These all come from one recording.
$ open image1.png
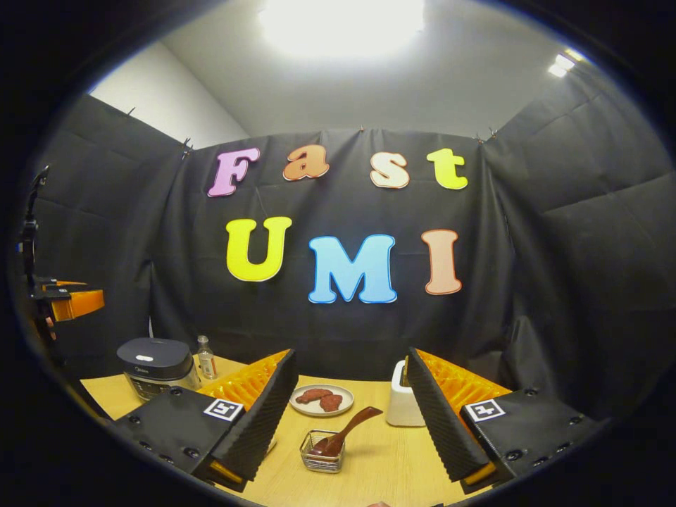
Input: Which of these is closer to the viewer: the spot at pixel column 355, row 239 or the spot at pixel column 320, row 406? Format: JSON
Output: {"estimate": "spot at pixel column 320, row 406"}
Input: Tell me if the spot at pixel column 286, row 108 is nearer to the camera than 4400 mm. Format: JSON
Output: {"estimate": true}
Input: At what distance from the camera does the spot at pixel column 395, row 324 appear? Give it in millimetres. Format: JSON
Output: {"estimate_mm": 826}
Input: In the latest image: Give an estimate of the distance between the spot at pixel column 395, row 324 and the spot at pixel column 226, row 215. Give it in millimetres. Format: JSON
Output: {"estimate_mm": 942}
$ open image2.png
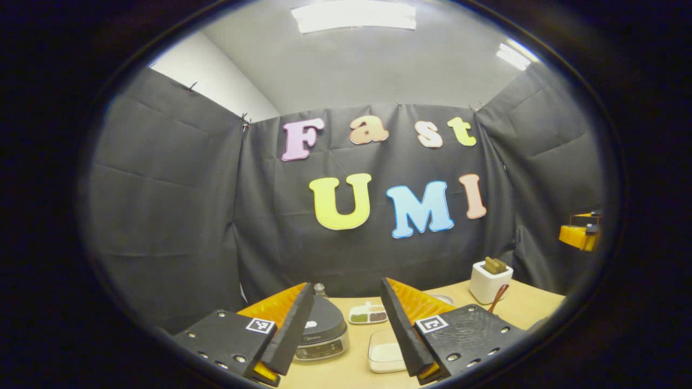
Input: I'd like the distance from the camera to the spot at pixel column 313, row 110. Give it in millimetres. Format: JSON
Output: {"estimate_mm": 1279}
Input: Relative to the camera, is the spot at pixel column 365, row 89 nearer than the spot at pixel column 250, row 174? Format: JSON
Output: {"estimate": false}
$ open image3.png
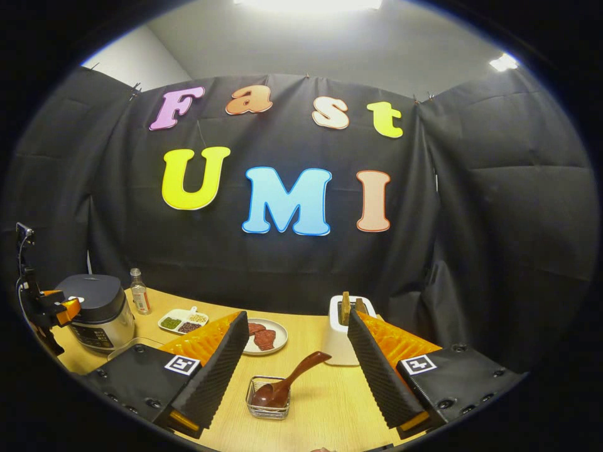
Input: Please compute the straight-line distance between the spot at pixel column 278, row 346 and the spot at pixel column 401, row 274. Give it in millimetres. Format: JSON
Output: {"estimate_mm": 651}
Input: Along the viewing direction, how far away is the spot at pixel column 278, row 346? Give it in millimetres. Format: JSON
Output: {"estimate_mm": 460}
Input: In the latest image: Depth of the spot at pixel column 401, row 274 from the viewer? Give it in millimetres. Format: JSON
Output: {"estimate_mm": 823}
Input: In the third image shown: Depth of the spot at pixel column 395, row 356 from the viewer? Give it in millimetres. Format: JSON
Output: {"estimate_mm": 71}
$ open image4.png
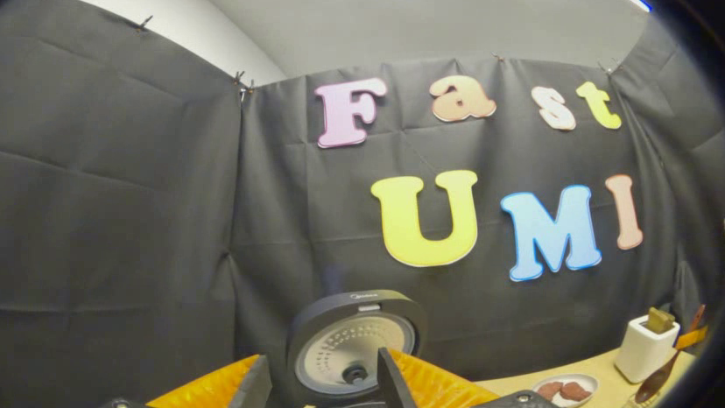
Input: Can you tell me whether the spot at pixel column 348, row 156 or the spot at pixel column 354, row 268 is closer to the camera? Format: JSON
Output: {"estimate": "spot at pixel column 354, row 268"}
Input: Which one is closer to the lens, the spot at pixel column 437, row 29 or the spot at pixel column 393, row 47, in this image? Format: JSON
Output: {"estimate": "spot at pixel column 437, row 29"}
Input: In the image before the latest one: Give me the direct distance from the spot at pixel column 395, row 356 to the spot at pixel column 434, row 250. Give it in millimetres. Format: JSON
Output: {"estimate_mm": 956}
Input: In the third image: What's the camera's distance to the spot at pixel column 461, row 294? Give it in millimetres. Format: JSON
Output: {"estimate_mm": 610}
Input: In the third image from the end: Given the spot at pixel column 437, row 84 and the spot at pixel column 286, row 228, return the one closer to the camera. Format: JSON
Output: {"estimate": "spot at pixel column 286, row 228"}
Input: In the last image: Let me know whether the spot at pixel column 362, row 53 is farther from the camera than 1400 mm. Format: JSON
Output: {"estimate": true}
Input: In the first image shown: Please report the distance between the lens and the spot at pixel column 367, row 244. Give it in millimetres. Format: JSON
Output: {"estimate_mm": 889}
